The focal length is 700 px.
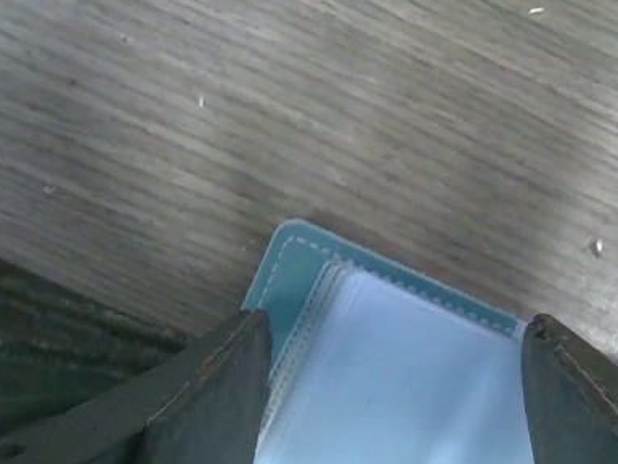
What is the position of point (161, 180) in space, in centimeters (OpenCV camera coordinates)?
(-3.4, -1.2, 16.8)

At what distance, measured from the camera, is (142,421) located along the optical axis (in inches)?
3.53

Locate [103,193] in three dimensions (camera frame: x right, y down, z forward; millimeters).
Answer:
(-47, -9, 171)

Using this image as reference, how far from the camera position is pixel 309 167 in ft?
0.528

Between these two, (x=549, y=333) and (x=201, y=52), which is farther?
(x=201, y=52)

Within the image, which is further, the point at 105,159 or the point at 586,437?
the point at 105,159

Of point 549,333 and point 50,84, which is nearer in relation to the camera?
point 549,333

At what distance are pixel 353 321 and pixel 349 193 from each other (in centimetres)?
2.9

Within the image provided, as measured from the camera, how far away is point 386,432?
0.158 m

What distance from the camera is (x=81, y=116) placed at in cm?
16.9

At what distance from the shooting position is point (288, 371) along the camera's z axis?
16.0 cm

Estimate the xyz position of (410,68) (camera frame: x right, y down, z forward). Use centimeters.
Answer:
(2.3, -3.6, 15.4)

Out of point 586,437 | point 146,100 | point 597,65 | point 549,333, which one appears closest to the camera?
point 586,437

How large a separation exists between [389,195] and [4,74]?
94mm

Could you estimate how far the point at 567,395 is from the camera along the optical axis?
0.104 m

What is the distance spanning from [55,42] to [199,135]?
39 mm

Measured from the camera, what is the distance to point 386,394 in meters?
0.157

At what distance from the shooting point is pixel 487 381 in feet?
0.502

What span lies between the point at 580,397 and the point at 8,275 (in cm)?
10.4

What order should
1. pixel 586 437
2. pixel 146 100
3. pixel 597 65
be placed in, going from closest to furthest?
pixel 586 437 < pixel 597 65 < pixel 146 100

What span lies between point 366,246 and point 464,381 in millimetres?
38

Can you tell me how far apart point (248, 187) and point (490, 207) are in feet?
0.183

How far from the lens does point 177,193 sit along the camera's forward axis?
0.167m
